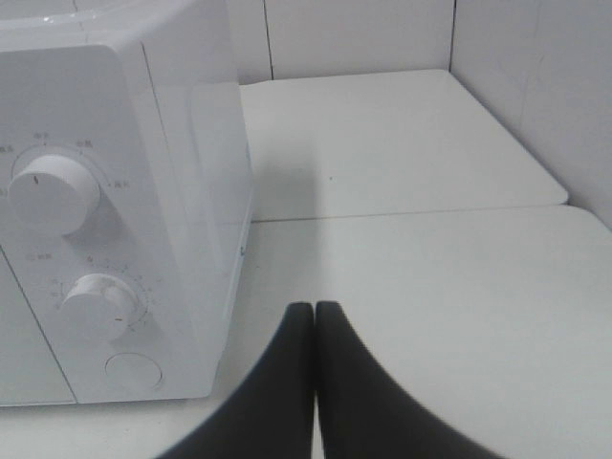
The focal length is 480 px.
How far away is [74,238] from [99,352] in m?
0.088

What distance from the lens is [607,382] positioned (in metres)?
0.339

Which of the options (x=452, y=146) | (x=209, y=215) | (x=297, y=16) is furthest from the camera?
(x=297, y=16)

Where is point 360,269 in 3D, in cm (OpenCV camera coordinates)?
(5.2, 5.3, 45.3)

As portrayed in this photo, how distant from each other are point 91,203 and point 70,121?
0.039 metres

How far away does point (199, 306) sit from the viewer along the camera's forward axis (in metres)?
0.312

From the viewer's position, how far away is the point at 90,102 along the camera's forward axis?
0.721ft

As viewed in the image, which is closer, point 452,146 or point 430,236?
point 430,236

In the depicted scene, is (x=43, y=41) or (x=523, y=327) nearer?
(x=43, y=41)

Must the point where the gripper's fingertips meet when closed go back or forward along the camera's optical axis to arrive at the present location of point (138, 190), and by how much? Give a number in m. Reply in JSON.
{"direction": "forward", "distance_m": 0.123}

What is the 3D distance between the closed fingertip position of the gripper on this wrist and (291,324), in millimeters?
19

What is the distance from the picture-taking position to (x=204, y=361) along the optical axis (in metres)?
0.319

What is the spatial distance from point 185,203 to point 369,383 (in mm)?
219

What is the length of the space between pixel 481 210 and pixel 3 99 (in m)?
0.456

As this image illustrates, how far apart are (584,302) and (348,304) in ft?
0.650

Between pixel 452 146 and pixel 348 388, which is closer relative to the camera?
pixel 348 388

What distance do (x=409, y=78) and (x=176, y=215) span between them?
2.530 ft

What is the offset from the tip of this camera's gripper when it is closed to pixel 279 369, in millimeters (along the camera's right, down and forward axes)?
(-5, -4, -35)

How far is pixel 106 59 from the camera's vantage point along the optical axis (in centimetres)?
20.9

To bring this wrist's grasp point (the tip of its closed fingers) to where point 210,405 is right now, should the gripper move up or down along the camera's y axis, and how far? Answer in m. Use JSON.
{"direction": "down", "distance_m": 0.102}

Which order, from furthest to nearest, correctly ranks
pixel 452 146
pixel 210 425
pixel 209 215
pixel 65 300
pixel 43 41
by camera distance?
1. pixel 452 146
2. pixel 209 215
3. pixel 65 300
4. pixel 43 41
5. pixel 210 425

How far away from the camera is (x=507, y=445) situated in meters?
0.301

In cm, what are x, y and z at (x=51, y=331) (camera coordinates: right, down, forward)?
(-15.5, 7.1, 29.3)

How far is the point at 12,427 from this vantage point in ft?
1.053

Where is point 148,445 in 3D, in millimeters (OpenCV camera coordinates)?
(-101, 149, 310)

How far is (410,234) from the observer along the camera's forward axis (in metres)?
0.497

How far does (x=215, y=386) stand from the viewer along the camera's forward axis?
1.139 feet
